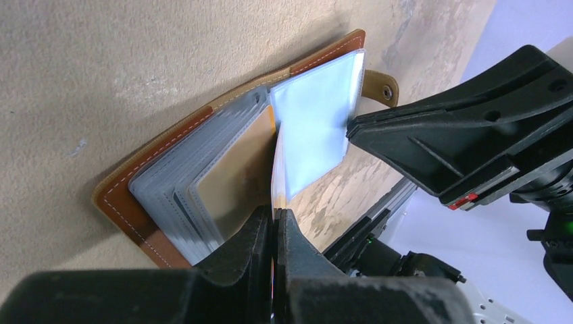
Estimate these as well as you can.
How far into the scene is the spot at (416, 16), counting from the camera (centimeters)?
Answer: 24.9 cm
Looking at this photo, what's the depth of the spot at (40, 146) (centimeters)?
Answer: 8.7 cm
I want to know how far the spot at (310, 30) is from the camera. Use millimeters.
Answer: 155 mm
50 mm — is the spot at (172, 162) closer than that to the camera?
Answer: No
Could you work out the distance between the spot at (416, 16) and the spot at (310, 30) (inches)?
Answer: 5.8 in
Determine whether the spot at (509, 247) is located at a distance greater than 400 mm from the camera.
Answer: Yes
